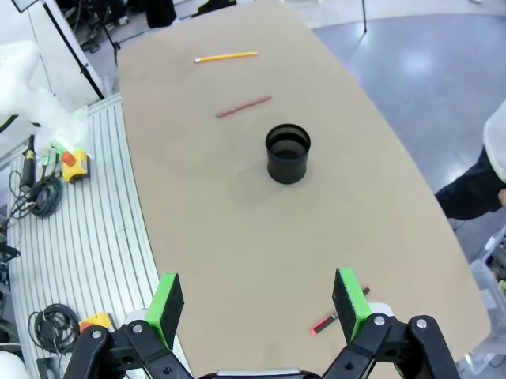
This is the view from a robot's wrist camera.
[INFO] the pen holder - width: 7.3 cm
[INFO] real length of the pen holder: 11.8 cm
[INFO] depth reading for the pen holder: 55.7 cm
